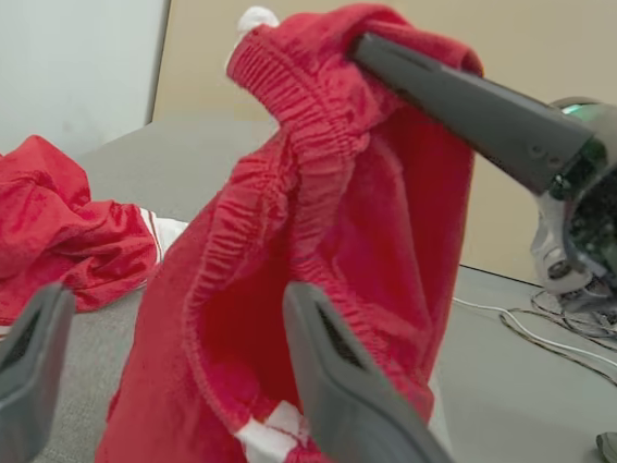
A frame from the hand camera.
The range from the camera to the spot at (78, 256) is 381 mm.
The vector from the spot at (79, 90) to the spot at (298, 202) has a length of 1135 mm.
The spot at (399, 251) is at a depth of 211 mm.
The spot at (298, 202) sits 186 mm from the camera.
